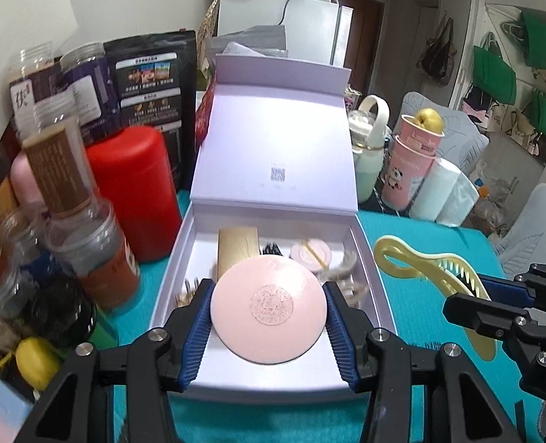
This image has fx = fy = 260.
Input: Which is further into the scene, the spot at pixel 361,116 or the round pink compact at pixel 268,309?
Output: That would be the spot at pixel 361,116.
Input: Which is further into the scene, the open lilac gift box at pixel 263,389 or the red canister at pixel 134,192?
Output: That would be the red canister.
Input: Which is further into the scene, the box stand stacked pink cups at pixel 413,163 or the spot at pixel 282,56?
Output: That would be the spot at pixel 282,56.
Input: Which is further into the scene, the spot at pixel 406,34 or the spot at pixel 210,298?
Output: That would be the spot at pixel 406,34.
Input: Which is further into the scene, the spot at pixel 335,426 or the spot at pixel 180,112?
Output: That would be the spot at pixel 180,112.
